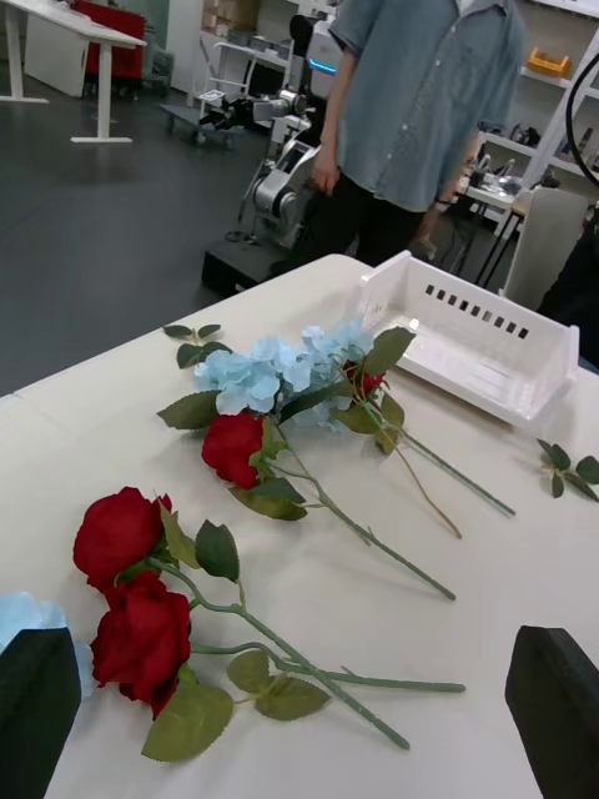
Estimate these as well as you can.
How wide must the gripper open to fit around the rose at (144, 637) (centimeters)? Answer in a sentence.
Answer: The real width of the rose at (144, 637) is roughly 6.7 cm.
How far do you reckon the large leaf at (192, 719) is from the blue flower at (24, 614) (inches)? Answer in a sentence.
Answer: As the crow flies, the large leaf at (192, 719) to the blue flower at (24, 614) is 5.4 in.
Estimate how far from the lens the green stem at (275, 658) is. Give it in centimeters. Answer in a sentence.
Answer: The distance from the camera to the green stem at (275, 658) is 40.1 cm.
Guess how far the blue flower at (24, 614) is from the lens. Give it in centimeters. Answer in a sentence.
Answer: The blue flower at (24, 614) lies at roughly 31.1 cm from the camera.
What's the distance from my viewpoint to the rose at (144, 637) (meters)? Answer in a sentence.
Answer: From the viewpoint of this photo, the rose at (144, 637) is 0.327 m away.
